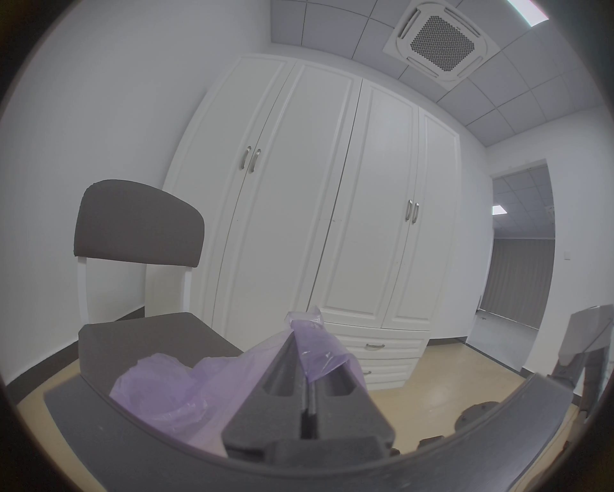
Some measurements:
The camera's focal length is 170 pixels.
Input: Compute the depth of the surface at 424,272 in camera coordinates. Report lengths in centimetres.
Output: 76
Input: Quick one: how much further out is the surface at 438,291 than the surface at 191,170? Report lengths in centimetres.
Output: 17
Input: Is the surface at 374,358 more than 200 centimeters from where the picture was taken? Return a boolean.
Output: False
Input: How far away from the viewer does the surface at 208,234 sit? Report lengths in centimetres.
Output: 63
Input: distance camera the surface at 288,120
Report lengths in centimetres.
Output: 65
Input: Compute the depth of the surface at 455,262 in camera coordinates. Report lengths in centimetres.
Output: 140
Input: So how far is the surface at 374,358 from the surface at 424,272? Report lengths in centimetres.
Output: 53
